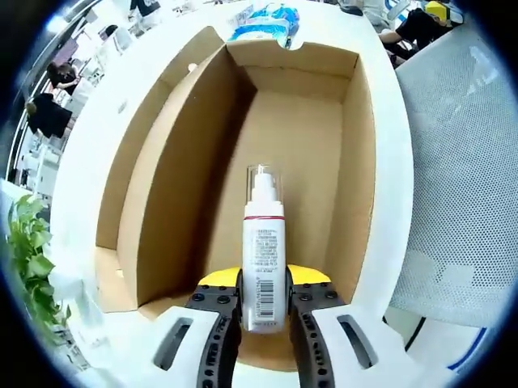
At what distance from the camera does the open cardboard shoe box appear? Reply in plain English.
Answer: The camera is separated from the open cardboard shoe box by 0.123 metres.
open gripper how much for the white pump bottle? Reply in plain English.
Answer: The width of the white pump bottle is 0.027 metres.
